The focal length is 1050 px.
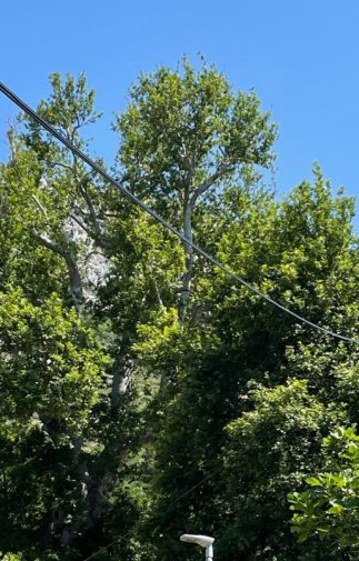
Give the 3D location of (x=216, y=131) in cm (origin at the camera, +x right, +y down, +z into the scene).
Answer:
(129, -516, 3778)

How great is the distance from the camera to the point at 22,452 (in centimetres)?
3276

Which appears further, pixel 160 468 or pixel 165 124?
pixel 165 124

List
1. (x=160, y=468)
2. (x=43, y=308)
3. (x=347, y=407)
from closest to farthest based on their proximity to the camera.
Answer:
1. (x=347, y=407)
2. (x=160, y=468)
3. (x=43, y=308)

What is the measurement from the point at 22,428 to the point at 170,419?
670 centimetres

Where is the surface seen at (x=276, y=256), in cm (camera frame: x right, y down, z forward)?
(255, -63, 2793)

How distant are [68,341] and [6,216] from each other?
606cm

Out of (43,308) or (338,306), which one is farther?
(43,308)

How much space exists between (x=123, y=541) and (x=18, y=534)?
337 centimetres

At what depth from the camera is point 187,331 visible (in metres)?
29.2

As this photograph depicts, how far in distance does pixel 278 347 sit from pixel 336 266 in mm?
2630

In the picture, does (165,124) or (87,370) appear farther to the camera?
(165,124)

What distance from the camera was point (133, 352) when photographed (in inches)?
1343

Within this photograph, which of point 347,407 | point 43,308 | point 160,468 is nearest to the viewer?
point 347,407

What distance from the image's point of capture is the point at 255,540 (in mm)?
22213

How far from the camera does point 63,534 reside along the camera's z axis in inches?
1281

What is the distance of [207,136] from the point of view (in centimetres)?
3757

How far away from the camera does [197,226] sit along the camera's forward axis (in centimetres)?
3717

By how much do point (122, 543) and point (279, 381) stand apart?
10329 millimetres

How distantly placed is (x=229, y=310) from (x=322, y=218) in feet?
11.9

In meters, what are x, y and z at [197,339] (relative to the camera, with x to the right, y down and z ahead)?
(0.48, 1.60, 28.53)

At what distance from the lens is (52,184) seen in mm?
37506

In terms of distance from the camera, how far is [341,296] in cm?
2588
